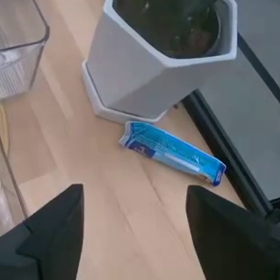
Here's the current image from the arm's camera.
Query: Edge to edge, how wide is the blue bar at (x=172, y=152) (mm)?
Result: 36 mm
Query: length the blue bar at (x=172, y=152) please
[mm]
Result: 134 mm
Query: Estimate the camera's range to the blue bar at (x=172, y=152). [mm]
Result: 349 mm
